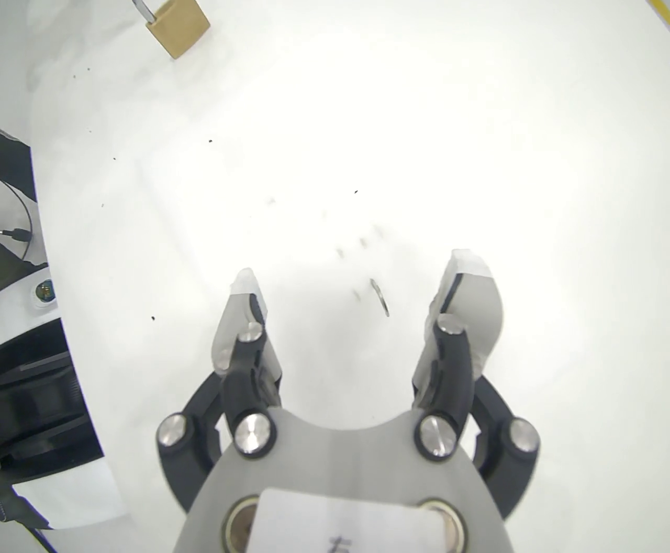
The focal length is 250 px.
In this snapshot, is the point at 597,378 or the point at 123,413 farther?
the point at 123,413

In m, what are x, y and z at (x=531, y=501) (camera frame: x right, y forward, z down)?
(0.122, 0.149, 0.152)

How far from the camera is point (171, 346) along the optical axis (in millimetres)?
181

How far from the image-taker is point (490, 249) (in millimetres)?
163

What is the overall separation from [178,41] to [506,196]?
0.939 ft

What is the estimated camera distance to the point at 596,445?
14.7 centimetres

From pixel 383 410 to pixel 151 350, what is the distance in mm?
176

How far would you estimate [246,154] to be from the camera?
18.6cm

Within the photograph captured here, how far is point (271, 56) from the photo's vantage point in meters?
0.194

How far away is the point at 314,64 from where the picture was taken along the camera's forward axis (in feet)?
0.619

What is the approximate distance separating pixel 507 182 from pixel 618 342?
125 millimetres

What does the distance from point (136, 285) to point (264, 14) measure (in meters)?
0.246

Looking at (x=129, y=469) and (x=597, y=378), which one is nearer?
(x=597, y=378)

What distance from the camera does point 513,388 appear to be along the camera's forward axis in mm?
155

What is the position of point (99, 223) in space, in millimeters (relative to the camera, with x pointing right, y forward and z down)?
(-200, 196, -34)

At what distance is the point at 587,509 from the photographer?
0.144m

